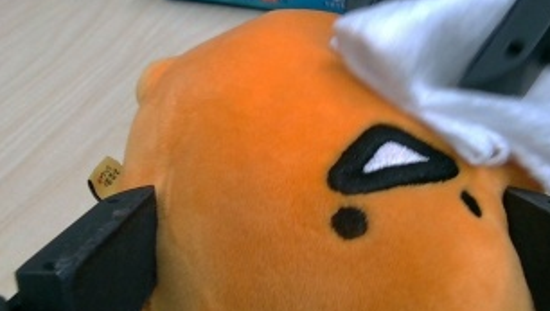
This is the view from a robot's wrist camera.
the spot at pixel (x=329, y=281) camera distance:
7.0 cm.
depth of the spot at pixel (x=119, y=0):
33.6 cm.
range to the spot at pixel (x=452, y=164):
7.9 cm.
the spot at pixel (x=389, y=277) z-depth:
6.8 cm.
